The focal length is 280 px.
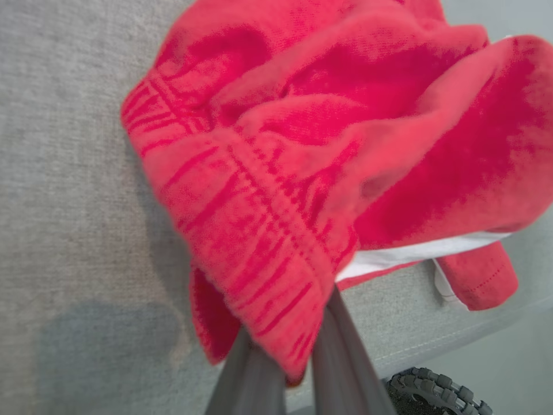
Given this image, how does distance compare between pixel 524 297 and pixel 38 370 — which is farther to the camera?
pixel 524 297

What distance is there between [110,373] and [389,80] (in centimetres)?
14.0

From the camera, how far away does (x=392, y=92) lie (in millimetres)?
107

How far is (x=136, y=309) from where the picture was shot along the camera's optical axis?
0.094 m

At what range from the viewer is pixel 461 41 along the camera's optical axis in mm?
100

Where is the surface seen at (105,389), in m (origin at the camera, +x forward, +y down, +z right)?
(0.089, 0.055, -0.052)

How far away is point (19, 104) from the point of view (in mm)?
84

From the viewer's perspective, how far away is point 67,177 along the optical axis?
0.087 m

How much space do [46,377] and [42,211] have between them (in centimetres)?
4.7

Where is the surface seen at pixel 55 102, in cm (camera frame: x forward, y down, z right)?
(8.8, -3.2, -6.7)

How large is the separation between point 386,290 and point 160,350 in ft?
0.356

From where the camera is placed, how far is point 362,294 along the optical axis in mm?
139

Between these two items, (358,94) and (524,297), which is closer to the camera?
(358,94)

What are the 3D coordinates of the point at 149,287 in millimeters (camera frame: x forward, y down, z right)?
(96, 26, -41)

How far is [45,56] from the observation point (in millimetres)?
88

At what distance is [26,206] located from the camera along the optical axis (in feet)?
0.271

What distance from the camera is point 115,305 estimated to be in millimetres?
91

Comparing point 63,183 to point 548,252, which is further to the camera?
point 548,252

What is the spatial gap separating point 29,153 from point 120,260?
0.130ft

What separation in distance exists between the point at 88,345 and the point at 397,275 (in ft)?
0.449

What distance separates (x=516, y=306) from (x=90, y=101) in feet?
0.979
